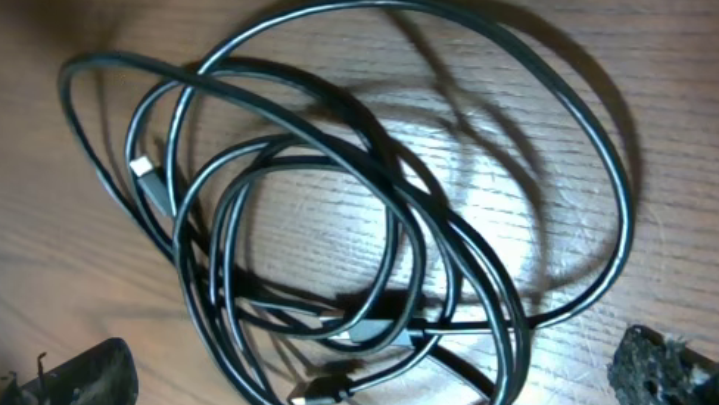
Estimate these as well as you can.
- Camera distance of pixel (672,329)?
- 15.0 cm.
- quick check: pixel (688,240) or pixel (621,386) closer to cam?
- Pixel (621,386).
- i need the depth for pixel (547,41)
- 13.0 cm.
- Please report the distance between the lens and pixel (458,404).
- 20.2 cm.
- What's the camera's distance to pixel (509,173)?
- 15.0 cm.
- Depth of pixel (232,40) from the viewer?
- 15.9 cm.
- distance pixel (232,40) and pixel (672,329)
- 17.1 cm.
